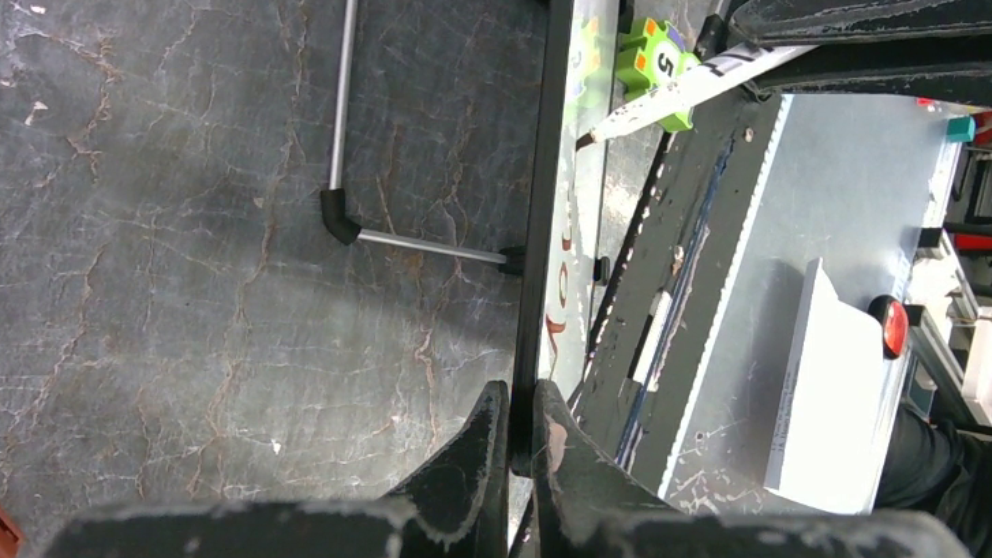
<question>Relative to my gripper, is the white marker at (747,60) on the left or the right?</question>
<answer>Right</answer>
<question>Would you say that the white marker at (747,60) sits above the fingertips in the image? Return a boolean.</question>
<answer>True</answer>
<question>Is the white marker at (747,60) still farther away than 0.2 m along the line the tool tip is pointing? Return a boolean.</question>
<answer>False</answer>
